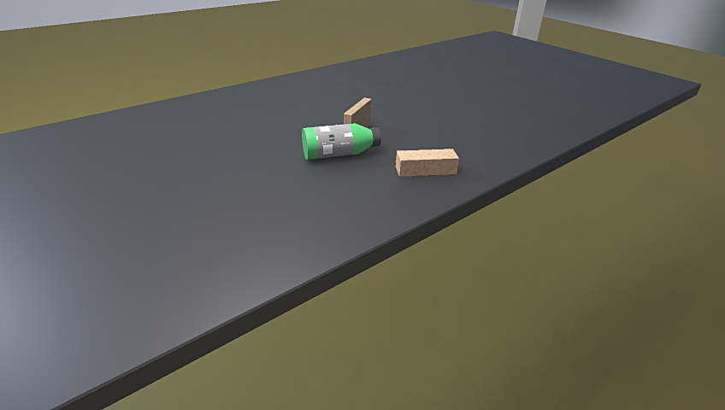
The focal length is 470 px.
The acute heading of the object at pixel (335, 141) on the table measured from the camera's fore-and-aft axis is 72°.
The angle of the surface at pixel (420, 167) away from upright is 0°.
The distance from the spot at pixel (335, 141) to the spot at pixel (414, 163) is 12.6 cm.
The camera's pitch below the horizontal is 34°.
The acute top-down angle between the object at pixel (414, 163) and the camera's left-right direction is 8°.
